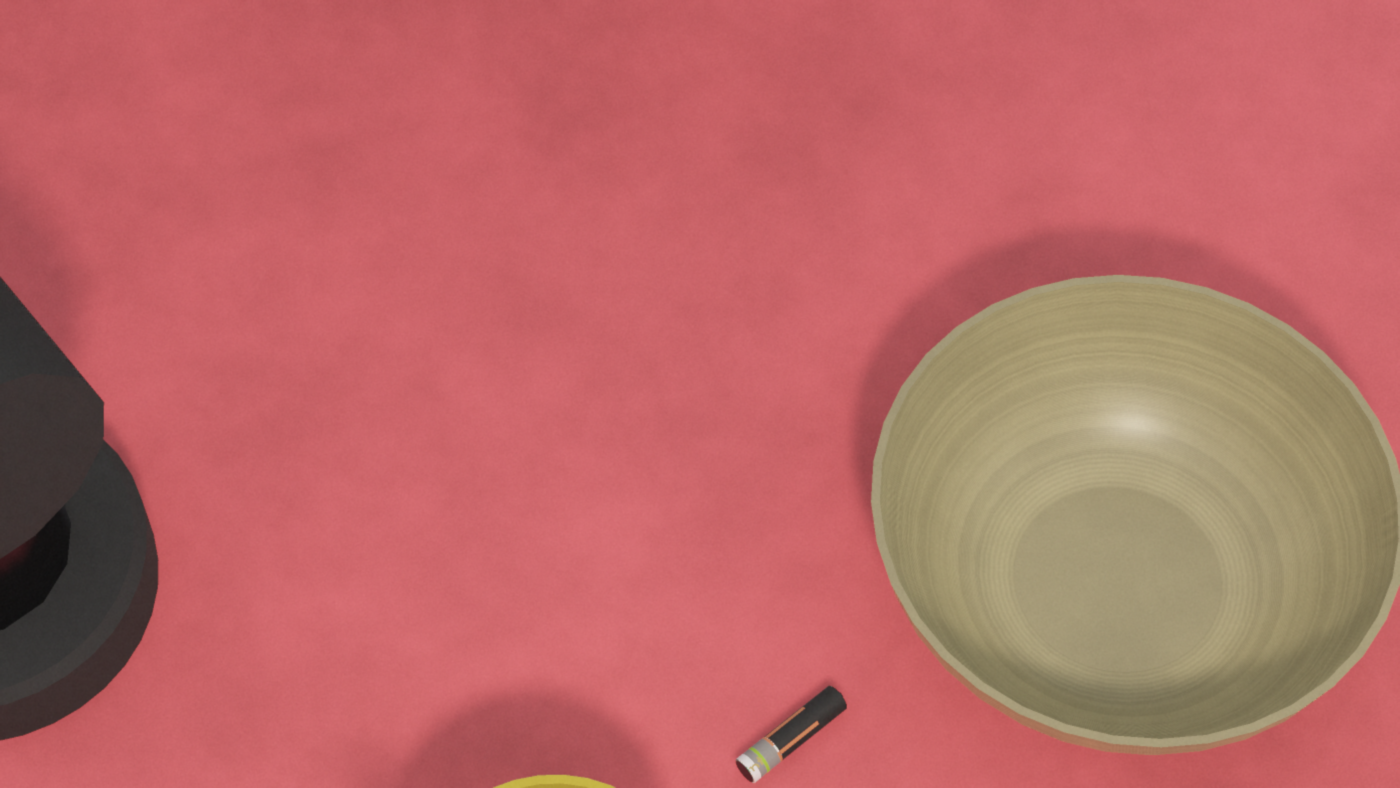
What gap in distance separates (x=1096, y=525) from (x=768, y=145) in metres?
0.209

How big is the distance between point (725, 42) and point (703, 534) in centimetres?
22.5

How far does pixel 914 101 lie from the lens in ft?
3.914

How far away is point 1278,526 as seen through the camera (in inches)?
42.52

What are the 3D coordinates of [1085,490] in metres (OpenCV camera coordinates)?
(0.142, 0.036, 1.099)

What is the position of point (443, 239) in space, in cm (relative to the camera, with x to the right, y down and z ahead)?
(-10.0, -6.0, 116.0)

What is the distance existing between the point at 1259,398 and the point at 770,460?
0.181 m

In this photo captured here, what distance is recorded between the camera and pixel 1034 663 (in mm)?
1061

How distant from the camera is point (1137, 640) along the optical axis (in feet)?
3.504

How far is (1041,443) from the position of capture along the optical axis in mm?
1100

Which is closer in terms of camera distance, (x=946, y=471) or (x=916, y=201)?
(x=946, y=471)

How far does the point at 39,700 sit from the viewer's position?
1.034m

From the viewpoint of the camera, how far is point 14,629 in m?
1.036

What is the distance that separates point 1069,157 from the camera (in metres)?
1.179

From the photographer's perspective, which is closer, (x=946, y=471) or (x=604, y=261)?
(x=946, y=471)

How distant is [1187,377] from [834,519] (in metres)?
0.140

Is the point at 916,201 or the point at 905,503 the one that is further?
the point at 916,201
